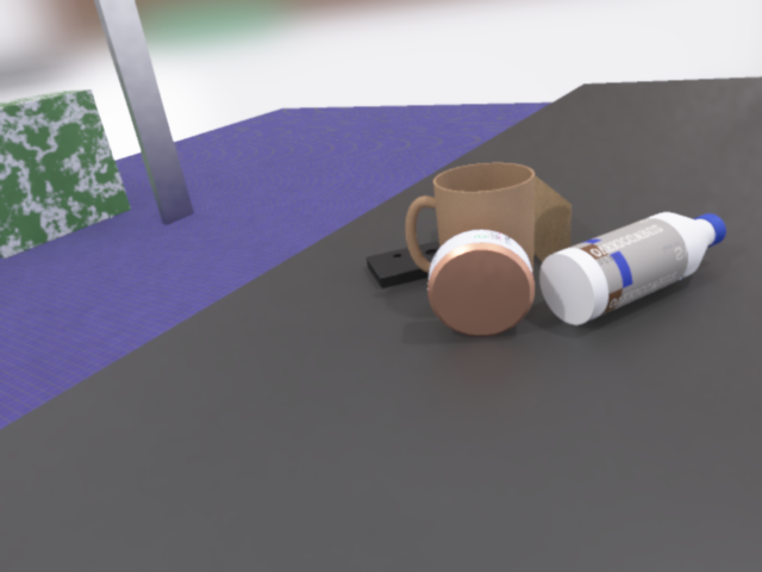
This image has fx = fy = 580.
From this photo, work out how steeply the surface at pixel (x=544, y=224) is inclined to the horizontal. 73 deg
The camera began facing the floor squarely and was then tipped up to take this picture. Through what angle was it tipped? 64 deg
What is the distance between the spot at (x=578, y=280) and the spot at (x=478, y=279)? 0.080 metres
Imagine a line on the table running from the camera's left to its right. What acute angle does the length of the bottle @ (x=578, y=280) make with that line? 29 deg
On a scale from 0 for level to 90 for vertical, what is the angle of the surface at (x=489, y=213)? 89 deg
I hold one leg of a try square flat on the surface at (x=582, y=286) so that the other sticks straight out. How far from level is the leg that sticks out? 0 deg
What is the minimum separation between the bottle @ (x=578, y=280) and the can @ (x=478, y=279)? 0.017 metres
